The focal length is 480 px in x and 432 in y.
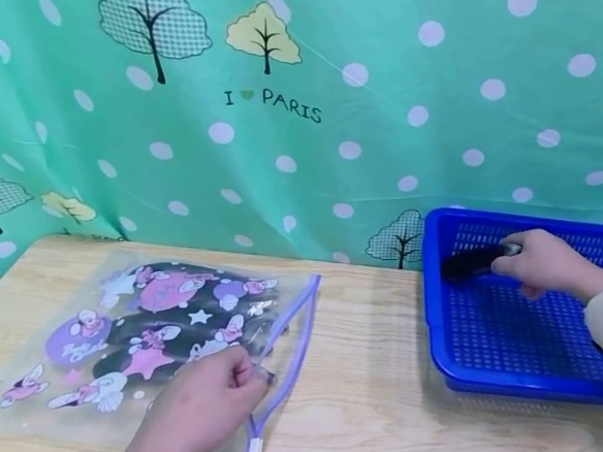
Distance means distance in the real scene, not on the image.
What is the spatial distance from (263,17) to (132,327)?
0.383m

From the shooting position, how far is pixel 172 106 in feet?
1.701

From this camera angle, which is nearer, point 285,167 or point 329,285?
point 285,167

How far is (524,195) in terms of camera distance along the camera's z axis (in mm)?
589

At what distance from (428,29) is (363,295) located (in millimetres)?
377

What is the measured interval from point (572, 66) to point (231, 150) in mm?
379

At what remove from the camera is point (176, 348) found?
53.5cm

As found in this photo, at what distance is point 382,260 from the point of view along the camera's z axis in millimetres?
677

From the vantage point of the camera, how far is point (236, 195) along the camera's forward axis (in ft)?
1.973

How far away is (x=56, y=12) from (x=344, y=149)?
310 mm

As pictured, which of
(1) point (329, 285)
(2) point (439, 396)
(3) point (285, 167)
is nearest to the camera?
(2) point (439, 396)

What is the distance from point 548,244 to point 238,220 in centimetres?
38.1

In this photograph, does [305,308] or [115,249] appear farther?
[115,249]

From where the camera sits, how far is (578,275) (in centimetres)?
42.7

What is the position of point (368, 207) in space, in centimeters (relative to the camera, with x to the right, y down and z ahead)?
(8.5, -2.6, 60.9)

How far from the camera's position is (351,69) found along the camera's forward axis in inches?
18.36

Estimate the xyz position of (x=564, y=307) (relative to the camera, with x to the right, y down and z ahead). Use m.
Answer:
(0.353, 0.124, 0.612)

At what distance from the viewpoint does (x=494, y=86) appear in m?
0.482

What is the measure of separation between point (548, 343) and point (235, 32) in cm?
54.0

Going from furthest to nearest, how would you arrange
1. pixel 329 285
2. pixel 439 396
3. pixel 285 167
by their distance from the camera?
pixel 329 285, pixel 285 167, pixel 439 396

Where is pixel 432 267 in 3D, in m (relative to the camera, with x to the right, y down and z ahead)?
(0.150, 0.053, 0.540)

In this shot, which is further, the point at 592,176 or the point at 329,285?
the point at 329,285

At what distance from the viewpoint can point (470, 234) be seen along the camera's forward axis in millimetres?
638
